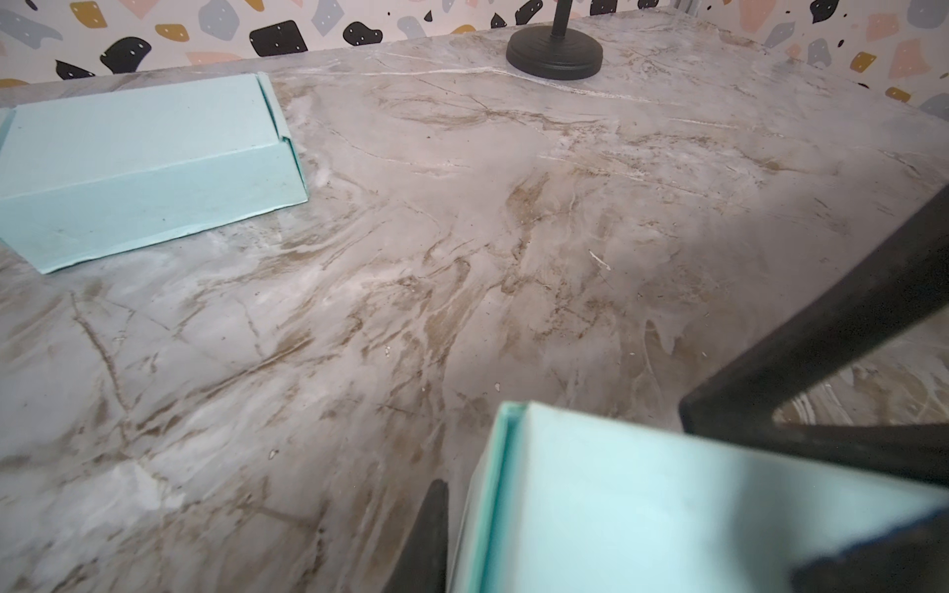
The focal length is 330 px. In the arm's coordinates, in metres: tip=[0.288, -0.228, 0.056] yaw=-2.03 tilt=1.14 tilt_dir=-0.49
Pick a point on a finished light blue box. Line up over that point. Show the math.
Finished light blue box: at (126, 169)
Where the gripper would land: (458, 531)
Gap right in the picture ≈ -0.184 m
Gap up in the picture ≈ 0.153 m
Picture right, in the arm's axes = (cos(yaw), sin(yaw)) = (cos(-2.03), sin(-2.03)) = (-0.443, -0.896)
Picture up, in the arm's axes = (-sin(yaw), cos(yaw)) = (0.896, -0.443)
Move = gap right × picture right + gap up × picture up = -0.184 × (-0.443, -0.896) + 0.153 × (0.896, -0.443) = (0.219, 0.097) m
Target = tip + move = (0.288, -0.228) + (0.219, 0.097) = (0.507, -0.131) m
Length of the move = √(0.219² + 0.097²) = 0.240 m
Already lined up (within 0.02 m)? 0.240 ≥ 0.02, so no
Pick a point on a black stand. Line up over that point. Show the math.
Black stand: at (551, 52)
Where the gripper would land: (458, 531)
Gap right in the picture ≈ 0.100 m
Gap up in the picture ≈ 0.424 m
Picture right, in the arm's axes = (cos(yaw), sin(yaw)) = (cos(-2.03), sin(-2.03)) = (-0.443, -0.896)
Picture up, in the arm's axes = (-sin(yaw), cos(yaw)) = (0.896, -0.443)
Move = gap right × picture right + gap up × picture up = 0.100 × (-0.443, -0.896) + 0.424 × (0.896, -0.443) = (0.336, -0.277) m
Target = tip + move = (0.288, -0.228) + (0.336, -0.277) = (0.624, -0.505) m
Length of the move = √(0.336² + (-0.277)²) = 0.435 m
Already lined up (within 0.02 m)? 0.435 ≥ 0.02, so no
